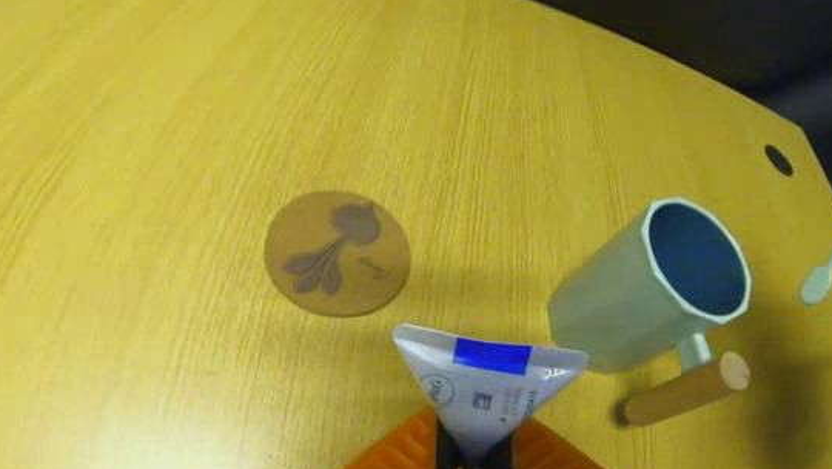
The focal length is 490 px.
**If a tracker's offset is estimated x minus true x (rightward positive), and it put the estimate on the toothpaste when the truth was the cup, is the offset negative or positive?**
Negative.

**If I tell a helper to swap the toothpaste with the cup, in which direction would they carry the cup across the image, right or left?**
Left.

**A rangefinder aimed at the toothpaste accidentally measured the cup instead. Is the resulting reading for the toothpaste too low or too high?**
Too high.

